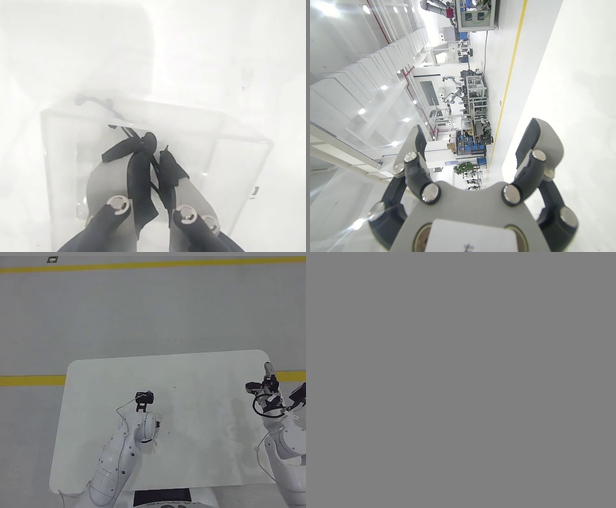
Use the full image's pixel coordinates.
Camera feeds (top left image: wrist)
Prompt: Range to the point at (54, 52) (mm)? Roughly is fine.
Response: 113

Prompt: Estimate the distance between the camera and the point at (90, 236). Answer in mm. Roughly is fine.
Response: 72

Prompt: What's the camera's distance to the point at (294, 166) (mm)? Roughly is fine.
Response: 146

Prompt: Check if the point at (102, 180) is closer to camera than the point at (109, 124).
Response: Yes.

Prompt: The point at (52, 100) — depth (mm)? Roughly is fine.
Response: 119

